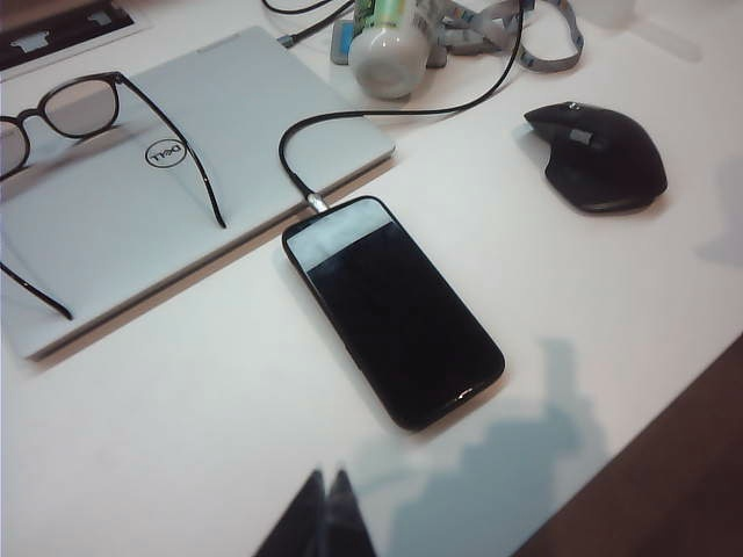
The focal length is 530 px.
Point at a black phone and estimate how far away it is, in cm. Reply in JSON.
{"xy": [391, 306], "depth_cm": 34.2}
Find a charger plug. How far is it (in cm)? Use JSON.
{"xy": [319, 203], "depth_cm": 38.4}
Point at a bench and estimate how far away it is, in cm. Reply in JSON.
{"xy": [604, 291], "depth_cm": 36.9}
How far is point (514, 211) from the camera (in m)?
0.407
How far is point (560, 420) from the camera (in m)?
0.318
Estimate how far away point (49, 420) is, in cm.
30.9
